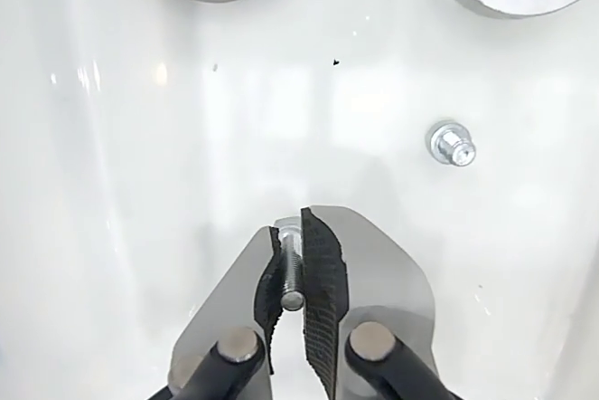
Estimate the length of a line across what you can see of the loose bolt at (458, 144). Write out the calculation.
Physical size ≈ 1.5 cm
Edge pixels: (429, 138), (475, 148)
Apparent size = sqrt((475 - 429)^2 + (148 - 138)^2) = 47 px
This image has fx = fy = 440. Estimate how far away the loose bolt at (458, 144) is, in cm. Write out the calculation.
Distance = focal length * physical size / apparent size = 440 * 1.5 / 47 = 14.0 cm
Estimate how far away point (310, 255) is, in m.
0.12
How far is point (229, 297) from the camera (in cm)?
10.3
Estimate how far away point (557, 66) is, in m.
0.13
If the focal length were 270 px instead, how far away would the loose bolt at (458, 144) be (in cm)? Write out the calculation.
Distance = focal length * physical size / apparent size = 270 * 1.5 / 47 = 8.6 cm
